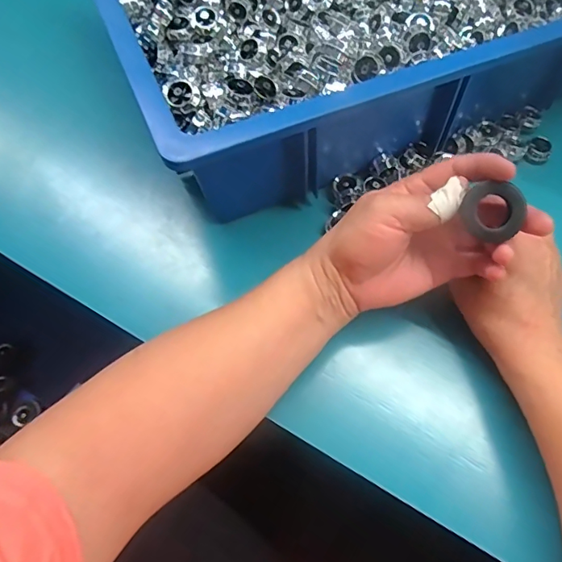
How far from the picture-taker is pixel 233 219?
401mm

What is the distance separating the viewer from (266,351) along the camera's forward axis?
0.303 meters

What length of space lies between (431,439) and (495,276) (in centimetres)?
12.0

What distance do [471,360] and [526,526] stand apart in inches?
4.14

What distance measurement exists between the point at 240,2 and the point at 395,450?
0.408m

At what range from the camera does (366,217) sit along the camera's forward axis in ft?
0.944

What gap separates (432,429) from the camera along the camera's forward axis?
0.320m

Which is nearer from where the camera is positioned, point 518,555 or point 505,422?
point 518,555

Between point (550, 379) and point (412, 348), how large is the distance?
0.314 ft

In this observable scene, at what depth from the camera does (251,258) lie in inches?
15.54

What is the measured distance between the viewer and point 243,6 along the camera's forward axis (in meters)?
0.443

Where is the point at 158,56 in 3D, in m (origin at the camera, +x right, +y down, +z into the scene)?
(-0.104, -0.194, 0.422)

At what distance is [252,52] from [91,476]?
0.337m

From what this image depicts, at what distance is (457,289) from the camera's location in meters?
0.334

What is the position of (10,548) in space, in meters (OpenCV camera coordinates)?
(-0.117, 0.117, 0.238)

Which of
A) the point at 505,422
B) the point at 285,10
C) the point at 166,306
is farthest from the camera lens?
the point at 285,10

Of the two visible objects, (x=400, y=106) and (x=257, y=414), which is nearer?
(x=257, y=414)

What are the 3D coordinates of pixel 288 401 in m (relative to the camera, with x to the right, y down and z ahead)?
(0.006, 0.080, 0.327)

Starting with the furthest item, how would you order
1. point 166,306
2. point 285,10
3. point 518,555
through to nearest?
point 285,10, point 166,306, point 518,555

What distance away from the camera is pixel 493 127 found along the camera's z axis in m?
0.417

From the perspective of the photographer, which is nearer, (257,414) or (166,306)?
(257,414)

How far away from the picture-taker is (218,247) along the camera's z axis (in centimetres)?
40.3

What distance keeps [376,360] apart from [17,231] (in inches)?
12.05
